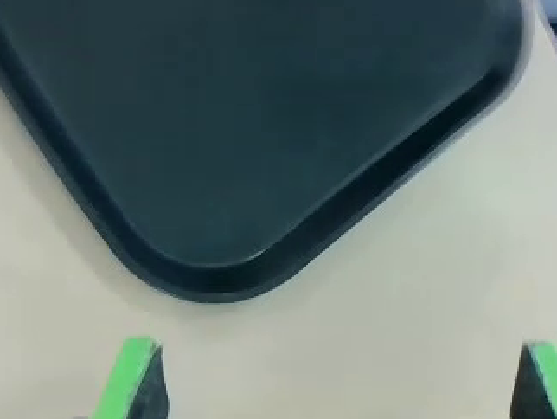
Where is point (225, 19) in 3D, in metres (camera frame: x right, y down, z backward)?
(-0.025, -0.086, -0.275)

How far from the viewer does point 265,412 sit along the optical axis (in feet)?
1.005

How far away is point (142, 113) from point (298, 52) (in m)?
0.080

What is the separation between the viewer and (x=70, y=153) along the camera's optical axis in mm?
251

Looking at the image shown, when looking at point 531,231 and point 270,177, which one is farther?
point 531,231

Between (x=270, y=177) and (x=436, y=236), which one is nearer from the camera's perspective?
(x=270, y=177)

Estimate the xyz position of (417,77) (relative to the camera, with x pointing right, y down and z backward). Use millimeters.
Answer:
(72, -70, -316)

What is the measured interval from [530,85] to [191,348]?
247 mm

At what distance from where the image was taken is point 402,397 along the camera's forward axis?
0.338 m

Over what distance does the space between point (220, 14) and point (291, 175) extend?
0.082 metres

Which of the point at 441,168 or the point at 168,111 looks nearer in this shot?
the point at 168,111

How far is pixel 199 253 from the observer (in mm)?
281

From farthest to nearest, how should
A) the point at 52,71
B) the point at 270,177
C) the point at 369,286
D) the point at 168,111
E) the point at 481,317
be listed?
the point at 481,317 > the point at 369,286 > the point at 270,177 > the point at 168,111 > the point at 52,71

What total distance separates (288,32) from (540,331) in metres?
0.250

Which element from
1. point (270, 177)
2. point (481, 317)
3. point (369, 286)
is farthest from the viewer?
point (481, 317)

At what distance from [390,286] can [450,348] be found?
61mm

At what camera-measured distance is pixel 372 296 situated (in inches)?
12.73

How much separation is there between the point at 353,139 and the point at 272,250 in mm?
68

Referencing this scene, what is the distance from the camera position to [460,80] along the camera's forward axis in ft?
1.072

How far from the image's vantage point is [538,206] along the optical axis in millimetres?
363

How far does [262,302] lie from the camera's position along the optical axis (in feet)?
0.981

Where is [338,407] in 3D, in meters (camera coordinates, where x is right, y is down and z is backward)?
(0.031, 0.106, -0.322)

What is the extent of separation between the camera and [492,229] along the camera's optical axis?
0.351m
